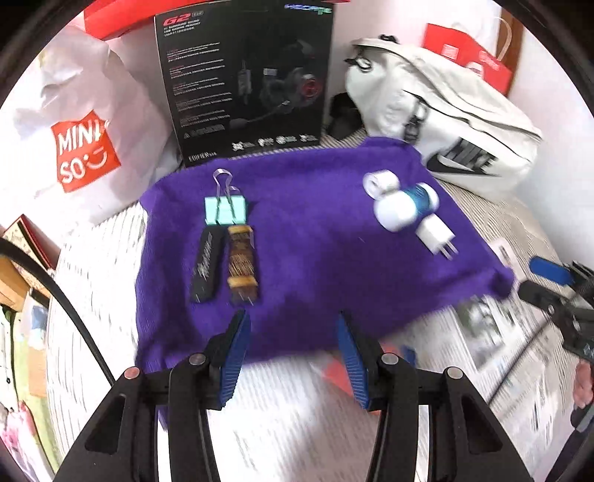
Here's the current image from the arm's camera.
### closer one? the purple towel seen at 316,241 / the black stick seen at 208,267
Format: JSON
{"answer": "black stick"}

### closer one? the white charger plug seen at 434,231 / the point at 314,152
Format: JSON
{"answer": "white charger plug seen at 434,231"}

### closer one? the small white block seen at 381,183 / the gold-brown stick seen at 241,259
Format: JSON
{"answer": "gold-brown stick"}

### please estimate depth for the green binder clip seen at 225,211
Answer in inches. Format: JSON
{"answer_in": 8.6}

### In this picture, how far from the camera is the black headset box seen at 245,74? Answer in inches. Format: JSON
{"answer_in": 8.0}

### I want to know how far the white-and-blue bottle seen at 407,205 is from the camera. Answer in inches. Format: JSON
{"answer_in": 8.1}

